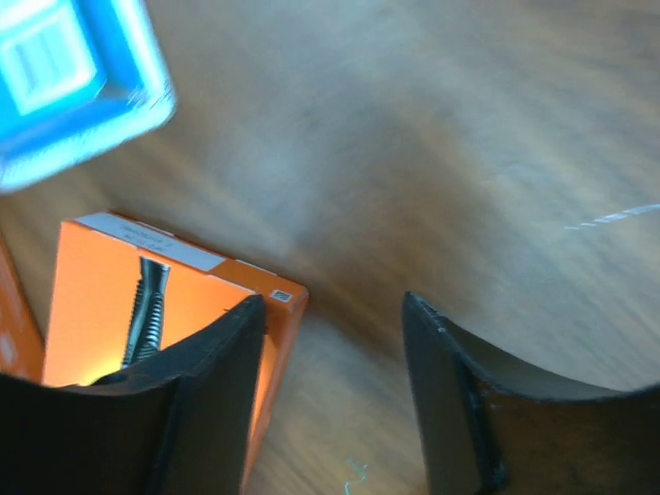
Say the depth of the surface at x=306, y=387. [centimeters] Maybe 18.6 centimeters.
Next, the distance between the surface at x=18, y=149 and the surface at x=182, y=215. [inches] About 3.0 inches.
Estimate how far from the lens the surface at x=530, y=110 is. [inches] Roughly 5.5 inches.
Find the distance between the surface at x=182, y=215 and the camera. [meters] The depth is 0.176 meters.
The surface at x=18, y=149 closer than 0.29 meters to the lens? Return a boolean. True
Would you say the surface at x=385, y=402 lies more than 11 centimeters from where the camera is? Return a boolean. True
